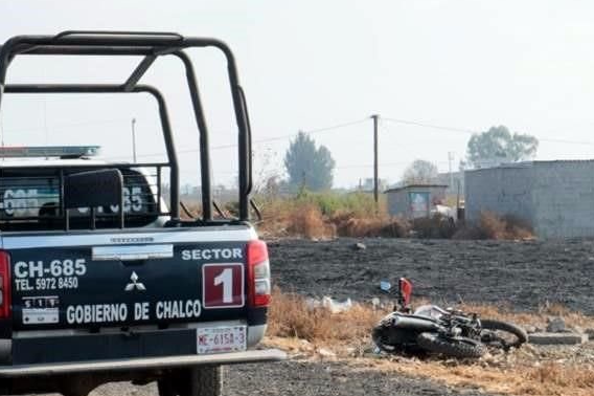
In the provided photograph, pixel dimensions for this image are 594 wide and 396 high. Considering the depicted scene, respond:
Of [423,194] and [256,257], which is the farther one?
[423,194]

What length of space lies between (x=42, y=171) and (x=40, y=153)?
1.12 m

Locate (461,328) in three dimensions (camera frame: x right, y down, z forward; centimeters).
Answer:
(192, 151, 1593)

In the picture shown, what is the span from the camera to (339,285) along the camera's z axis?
2893 cm

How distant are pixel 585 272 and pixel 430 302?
29.3 feet

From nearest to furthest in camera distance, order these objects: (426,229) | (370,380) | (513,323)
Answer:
(370,380) < (513,323) < (426,229)

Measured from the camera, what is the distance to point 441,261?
3588cm

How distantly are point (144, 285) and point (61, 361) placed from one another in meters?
0.75

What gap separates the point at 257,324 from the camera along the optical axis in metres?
9.69

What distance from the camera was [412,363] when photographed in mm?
15141

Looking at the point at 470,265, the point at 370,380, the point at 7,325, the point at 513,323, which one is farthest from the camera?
the point at 470,265

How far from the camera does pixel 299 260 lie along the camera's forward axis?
36.8 metres

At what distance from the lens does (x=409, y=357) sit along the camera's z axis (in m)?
15.6

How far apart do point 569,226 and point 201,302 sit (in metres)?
47.8

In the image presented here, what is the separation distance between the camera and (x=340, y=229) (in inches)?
2336

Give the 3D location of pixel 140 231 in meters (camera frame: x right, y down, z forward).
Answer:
(-1.07, 0.23, 9.42)

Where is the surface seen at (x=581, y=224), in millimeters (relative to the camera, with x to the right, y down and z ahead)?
(11667, 1092, 56042)

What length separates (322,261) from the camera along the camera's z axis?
3623cm

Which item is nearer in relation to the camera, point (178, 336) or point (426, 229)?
point (178, 336)

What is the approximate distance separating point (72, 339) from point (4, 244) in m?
0.77

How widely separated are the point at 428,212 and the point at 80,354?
192ft

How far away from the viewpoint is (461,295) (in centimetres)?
2618
